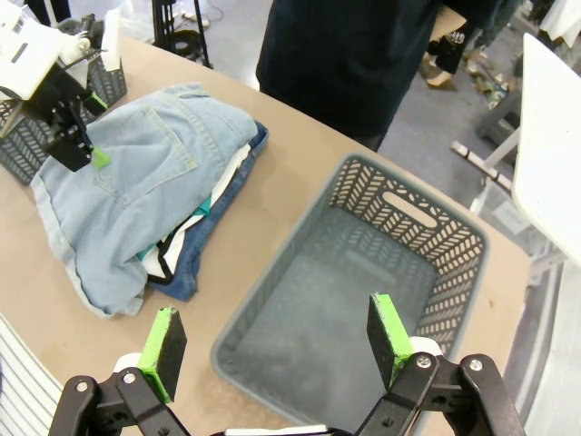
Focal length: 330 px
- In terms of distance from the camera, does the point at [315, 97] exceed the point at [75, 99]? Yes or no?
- yes
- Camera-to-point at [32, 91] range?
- 0.192 m
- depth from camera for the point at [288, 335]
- 0.412 m
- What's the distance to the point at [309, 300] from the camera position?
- 0.435 m
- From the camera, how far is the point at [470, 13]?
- 0.405 m
